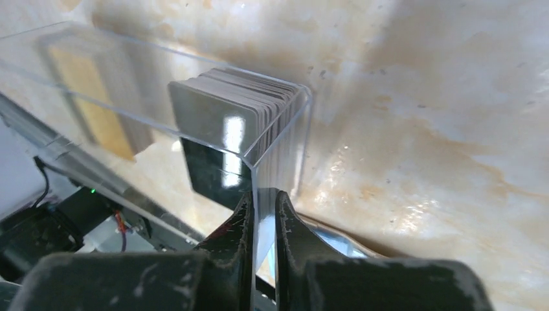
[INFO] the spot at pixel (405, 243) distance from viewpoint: 0.171 m.
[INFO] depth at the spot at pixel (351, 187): 0.168 m.
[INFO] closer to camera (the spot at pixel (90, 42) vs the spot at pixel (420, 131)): The spot at pixel (420, 131).
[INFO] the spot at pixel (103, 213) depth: 0.434 m.
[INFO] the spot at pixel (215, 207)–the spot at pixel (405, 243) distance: 0.177 m.
